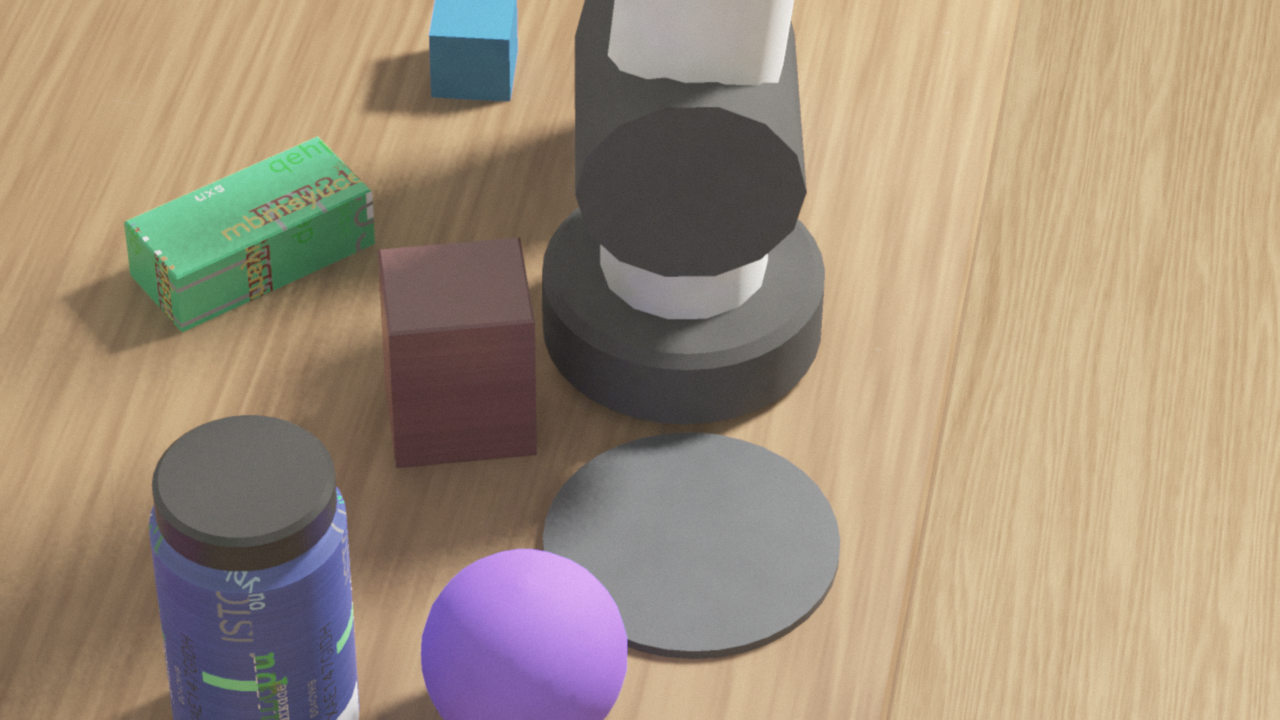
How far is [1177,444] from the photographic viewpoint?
2190 mm

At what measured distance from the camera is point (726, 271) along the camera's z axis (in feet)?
3.964

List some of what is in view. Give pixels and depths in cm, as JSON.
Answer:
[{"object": "block", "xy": [458, 352], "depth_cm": 119.9}, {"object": "cube", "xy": [473, 49], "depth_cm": 136.2}]

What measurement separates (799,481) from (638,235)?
0.107 metres

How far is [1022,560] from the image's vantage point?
2.119 metres

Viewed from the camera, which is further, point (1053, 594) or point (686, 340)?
point (1053, 594)

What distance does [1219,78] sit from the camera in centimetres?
244.6

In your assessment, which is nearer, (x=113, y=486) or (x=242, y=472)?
(x=242, y=472)

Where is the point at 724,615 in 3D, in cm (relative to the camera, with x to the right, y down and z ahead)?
(2.8, 8.6, 118.3)

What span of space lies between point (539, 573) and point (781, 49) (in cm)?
20.0

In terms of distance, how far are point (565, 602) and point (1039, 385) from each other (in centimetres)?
115.5

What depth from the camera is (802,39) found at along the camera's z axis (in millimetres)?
1409

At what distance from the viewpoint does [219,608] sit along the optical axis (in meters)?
1.067

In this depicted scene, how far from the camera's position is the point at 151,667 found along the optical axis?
3.835ft

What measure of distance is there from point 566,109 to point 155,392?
0.706 feet

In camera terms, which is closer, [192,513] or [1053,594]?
[192,513]

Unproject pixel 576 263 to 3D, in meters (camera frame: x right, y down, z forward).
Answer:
(-0.023, -0.035, 1.261)

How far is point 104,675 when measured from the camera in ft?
3.826
